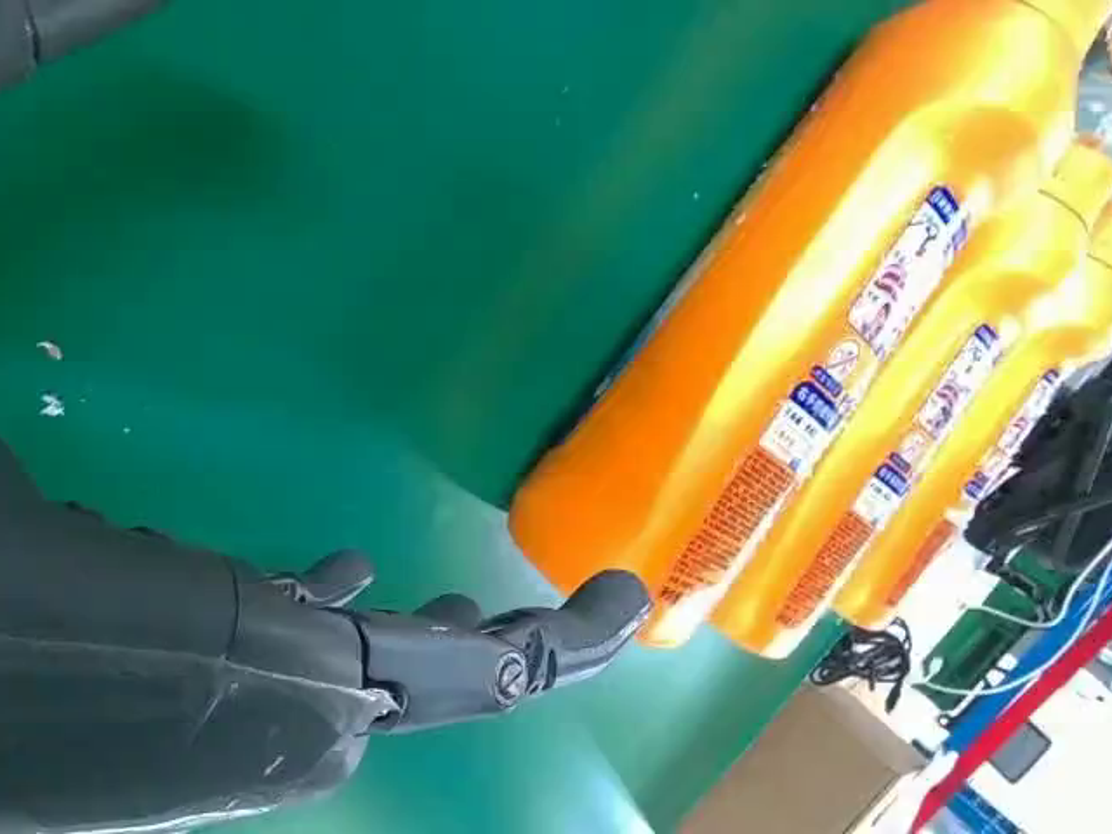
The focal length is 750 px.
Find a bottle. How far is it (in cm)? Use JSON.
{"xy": [930, 138], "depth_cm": 22.9}
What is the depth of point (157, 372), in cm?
17.9
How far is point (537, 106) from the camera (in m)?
0.202
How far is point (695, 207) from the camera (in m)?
0.263
